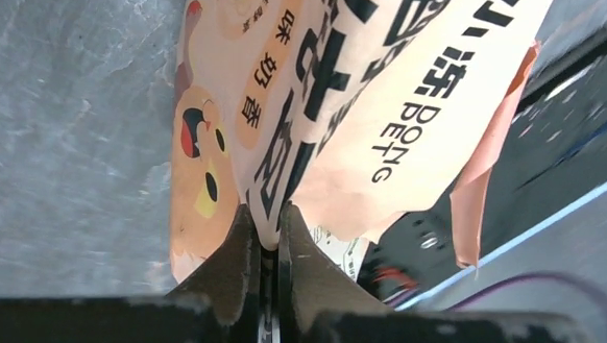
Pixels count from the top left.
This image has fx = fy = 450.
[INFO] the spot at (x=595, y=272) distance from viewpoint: 46.3 centimetres
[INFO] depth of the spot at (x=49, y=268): 33.8 centimetres
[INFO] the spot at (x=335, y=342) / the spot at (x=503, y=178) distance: 36.4 centimetres
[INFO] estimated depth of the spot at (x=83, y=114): 27.0 centimetres
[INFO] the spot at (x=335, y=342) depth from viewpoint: 3.4 centimetres
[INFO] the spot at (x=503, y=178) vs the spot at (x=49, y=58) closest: the spot at (x=49, y=58)
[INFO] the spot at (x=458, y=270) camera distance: 42.2 centimetres
